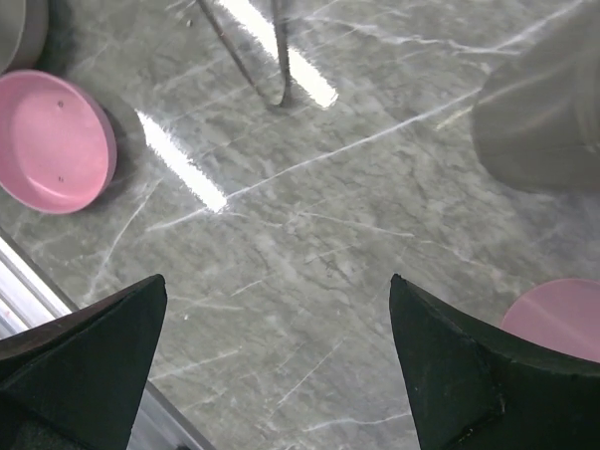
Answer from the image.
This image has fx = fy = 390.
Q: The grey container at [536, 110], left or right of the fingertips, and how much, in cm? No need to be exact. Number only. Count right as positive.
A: +13
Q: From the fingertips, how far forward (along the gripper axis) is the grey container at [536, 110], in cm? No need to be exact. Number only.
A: 9
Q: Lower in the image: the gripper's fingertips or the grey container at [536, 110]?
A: the gripper's fingertips
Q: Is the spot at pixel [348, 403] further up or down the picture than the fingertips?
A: down
